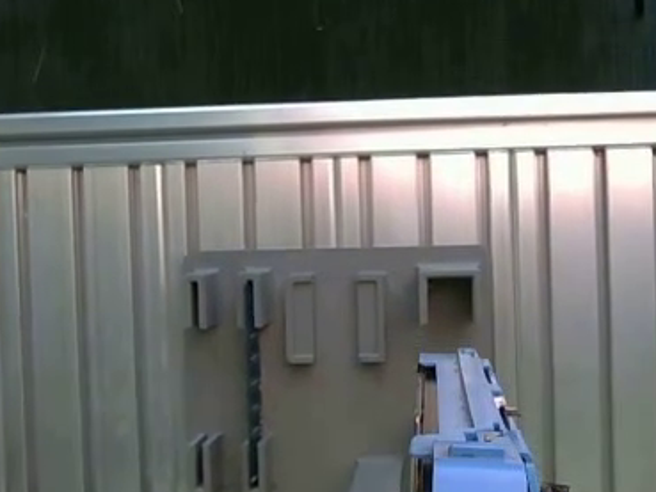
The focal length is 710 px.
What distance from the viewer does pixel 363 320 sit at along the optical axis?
1.518ft

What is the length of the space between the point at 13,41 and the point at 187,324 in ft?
3.72

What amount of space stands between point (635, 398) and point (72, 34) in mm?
1247

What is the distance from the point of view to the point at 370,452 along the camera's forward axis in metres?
0.47

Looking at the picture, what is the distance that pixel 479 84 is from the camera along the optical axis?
125.4cm

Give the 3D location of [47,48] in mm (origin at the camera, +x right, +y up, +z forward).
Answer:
(-518, 368, 1381)

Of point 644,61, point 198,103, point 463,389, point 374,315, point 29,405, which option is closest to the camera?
point 463,389

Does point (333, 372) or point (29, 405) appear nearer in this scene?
point (333, 372)

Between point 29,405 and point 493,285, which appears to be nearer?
point 493,285

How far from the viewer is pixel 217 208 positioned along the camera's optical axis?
0.49 m

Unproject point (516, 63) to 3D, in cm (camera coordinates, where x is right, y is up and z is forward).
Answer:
(34.2, 33.3, 124.3)

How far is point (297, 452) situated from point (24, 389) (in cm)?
19.5

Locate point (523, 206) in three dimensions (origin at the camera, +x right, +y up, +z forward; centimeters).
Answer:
(13.1, 2.6, 46.0)

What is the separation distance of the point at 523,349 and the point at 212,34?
3.411ft

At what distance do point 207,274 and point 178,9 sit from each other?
3.294ft

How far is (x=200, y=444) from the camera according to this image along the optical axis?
1.553 feet

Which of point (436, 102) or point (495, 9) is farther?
point (495, 9)

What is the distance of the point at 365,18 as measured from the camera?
1.28 m

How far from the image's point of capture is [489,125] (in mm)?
462

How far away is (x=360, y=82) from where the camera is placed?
1.29 metres

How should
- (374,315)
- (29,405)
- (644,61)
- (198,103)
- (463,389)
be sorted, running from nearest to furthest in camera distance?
1. (463,389)
2. (374,315)
3. (29,405)
4. (644,61)
5. (198,103)

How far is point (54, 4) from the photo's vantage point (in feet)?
4.52

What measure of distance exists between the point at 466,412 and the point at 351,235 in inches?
11.78
